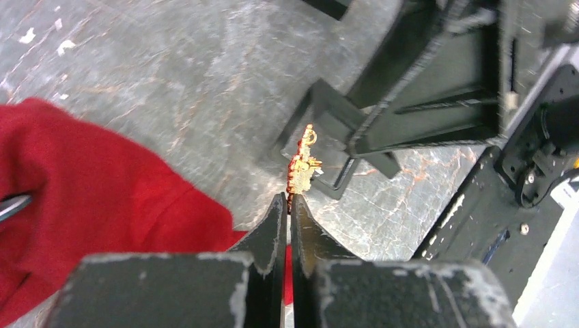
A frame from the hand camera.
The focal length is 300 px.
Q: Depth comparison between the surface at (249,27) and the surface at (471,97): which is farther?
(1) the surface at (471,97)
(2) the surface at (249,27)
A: (2) the surface at (249,27)
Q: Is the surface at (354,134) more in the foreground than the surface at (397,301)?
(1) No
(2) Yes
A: (1) No
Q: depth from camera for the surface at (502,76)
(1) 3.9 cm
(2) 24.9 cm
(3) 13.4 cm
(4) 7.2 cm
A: (3) 13.4 cm
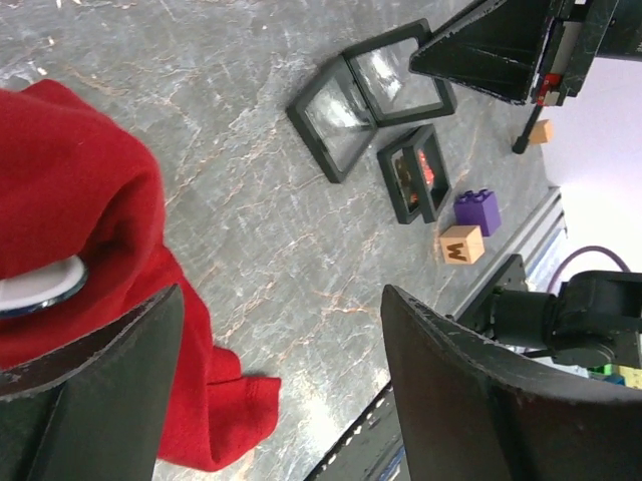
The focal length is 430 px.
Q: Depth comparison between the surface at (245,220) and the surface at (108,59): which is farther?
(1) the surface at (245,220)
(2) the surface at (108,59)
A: (1) the surface at (245,220)
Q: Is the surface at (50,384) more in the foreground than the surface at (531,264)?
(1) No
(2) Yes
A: (2) Yes
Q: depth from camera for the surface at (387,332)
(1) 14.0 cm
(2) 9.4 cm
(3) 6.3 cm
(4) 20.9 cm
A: (1) 14.0 cm
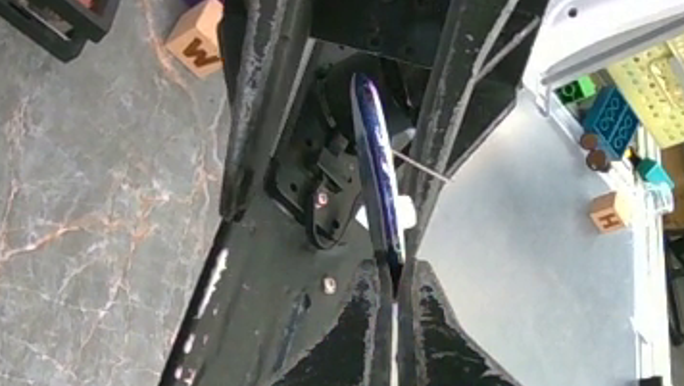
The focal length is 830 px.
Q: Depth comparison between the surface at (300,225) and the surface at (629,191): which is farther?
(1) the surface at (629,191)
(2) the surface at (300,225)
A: (1) the surface at (629,191)
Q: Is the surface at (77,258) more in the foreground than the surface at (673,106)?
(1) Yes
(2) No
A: (1) Yes
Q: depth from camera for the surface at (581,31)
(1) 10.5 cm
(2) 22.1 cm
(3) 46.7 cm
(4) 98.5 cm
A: (3) 46.7 cm
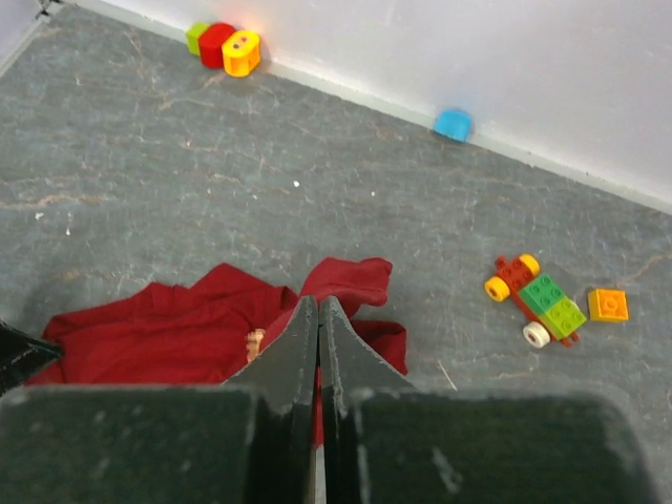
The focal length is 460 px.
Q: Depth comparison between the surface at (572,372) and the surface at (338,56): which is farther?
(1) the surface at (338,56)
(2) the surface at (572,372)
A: (1) the surface at (338,56)
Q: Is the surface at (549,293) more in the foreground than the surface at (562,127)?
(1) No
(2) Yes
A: (2) Yes
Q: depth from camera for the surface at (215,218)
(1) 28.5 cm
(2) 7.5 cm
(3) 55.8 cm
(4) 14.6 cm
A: (3) 55.8 cm
